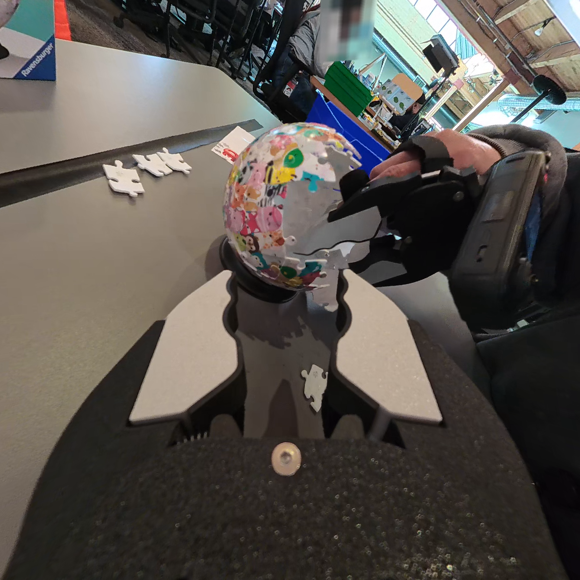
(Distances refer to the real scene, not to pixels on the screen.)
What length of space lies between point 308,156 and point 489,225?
0.344 feet

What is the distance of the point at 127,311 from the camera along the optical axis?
0.493 feet

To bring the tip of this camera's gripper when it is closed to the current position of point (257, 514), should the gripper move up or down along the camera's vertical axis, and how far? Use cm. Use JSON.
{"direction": "down", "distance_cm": 4.8}

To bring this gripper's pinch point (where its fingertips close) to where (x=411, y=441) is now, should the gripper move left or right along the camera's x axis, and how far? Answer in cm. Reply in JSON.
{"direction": "right", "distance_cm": 2.9}

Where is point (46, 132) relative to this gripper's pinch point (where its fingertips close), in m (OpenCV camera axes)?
(-0.192, -0.116, 0.050)

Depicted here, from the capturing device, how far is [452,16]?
4.69 meters

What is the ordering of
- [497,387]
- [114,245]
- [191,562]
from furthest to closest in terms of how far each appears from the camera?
[497,387]
[114,245]
[191,562]

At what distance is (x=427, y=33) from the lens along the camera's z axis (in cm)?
471.9

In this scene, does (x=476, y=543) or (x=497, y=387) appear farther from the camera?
(x=497, y=387)

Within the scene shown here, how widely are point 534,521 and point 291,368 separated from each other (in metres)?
0.16

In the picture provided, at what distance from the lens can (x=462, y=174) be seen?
0.16 metres

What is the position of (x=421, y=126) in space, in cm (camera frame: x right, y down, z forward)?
(202.5, -251.3, 374.5)

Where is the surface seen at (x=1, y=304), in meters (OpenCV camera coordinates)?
(-0.142, 0.007, 0.120)

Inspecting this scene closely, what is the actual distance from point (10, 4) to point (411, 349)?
0.35 metres

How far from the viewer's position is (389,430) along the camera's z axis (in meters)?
0.06

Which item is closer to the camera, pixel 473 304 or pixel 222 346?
pixel 222 346

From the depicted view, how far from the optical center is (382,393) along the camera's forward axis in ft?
0.21

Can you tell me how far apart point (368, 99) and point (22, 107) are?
1.64 meters

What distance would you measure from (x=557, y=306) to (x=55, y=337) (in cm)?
47.4

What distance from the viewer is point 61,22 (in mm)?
1137

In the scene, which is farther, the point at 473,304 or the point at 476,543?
the point at 473,304

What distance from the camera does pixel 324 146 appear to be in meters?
0.14

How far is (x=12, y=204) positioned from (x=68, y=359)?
108 mm

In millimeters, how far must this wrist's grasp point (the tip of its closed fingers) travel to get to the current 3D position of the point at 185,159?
230

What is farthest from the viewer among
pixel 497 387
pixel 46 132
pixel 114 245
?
pixel 497 387

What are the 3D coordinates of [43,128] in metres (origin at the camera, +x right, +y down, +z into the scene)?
(-0.196, -0.129, 0.194)

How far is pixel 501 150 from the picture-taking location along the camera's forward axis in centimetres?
20.5
